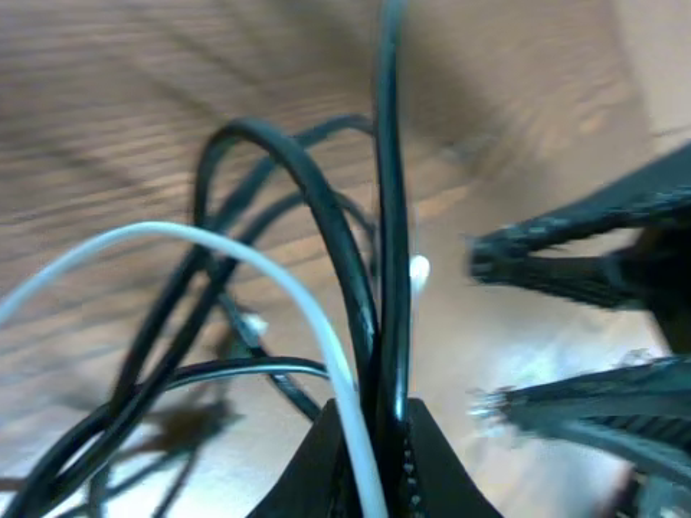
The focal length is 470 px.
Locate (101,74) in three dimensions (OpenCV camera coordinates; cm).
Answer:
(-11.9, -9.1, 23.6)

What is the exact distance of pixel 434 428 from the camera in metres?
0.078

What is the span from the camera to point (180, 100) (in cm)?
25.9

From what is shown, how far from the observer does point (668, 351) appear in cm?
15.5

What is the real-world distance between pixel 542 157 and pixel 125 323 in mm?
436

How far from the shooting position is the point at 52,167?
8.61 inches

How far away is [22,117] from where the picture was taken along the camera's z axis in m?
0.214

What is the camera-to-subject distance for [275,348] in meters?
0.274

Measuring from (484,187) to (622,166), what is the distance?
0.347 metres

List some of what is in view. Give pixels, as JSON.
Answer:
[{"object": "black strand", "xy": [387, 216]}, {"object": "white strand", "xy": [301, 294]}]

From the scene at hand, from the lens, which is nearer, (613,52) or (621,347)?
(621,347)

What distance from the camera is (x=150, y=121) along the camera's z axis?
24.7 centimetres

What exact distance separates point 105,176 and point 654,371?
0.235 metres

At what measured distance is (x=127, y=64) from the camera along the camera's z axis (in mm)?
244

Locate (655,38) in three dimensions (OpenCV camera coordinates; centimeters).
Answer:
(47.0, -33.5, 67.4)

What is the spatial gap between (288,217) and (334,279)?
0.164 feet

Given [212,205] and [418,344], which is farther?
[418,344]

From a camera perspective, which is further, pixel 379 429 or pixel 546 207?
pixel 546 207
